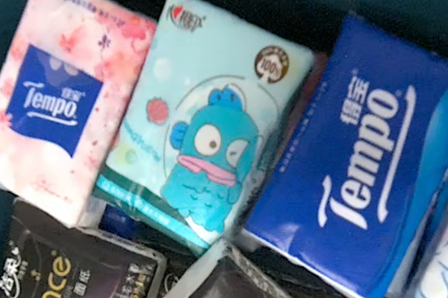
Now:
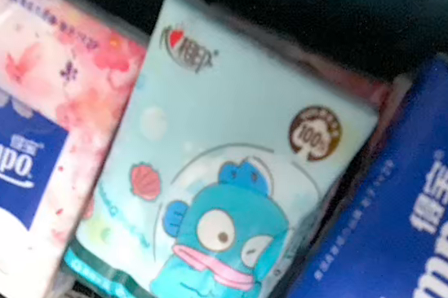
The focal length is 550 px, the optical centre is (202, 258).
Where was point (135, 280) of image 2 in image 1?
[149, 189]
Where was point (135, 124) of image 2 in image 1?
[149, 72]
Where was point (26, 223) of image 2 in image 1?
[70, 152]
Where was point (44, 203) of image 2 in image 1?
[84, 136]
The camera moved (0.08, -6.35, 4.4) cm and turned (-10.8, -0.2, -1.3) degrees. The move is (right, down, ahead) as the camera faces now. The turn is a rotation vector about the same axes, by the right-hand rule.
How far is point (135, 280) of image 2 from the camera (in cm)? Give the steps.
Same point in image 1: (149, 189)
Lens distortion: small
Without the rotation = (149, 189) rotated by (10.8, 0.2, 1.3) degrees = (152, 79)
Disparity in y = 79 − 280 = -201 px
Pixels from centre = 79 − 258 = -179 px
Depth = (focal length × move down − pixels from centre × move ahead) / disparity = (550 × (-6.35) − (-179) × 4.4) / (-201) = (-3492.5 − (-787.6)) / (-201) = -2704.9 / (-201) = 13.5 cm
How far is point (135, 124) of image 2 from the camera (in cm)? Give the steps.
Same point in image 1: (149, 72)
Lens distortion: small, but non-square pixels can throw off triangulation
Depth by eye ≈ 12.9 cm
